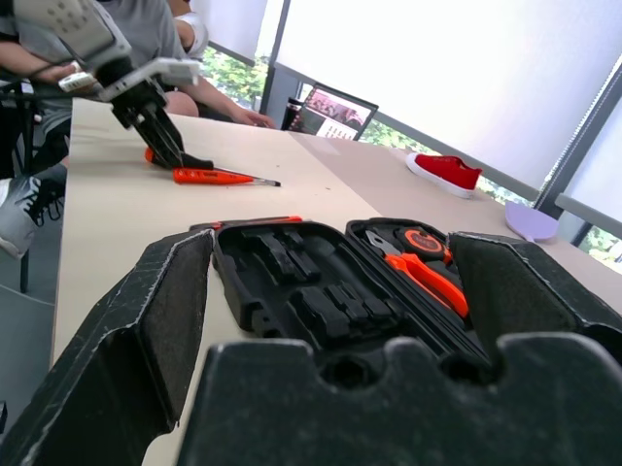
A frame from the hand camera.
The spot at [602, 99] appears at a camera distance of 734 mm.
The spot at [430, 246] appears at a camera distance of 423 mm.
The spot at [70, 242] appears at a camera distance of 304 mm.
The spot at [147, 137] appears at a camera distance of 437 mm.
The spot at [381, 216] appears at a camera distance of 534 mm.
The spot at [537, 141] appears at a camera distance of 811 mm.
